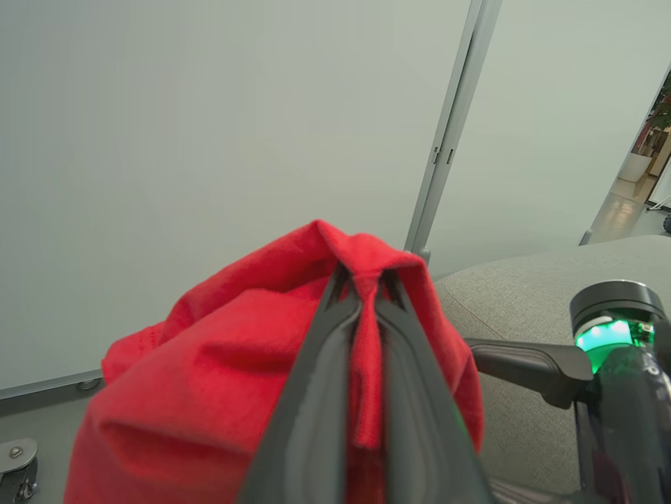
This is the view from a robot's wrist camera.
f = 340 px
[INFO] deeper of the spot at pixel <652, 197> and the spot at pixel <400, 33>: the spot at pixel <652, 197>
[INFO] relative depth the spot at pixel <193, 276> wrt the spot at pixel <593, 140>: -0.432 m
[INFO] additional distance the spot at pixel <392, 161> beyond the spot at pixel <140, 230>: 0.170 m
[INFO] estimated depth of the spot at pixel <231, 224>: 0.587 m
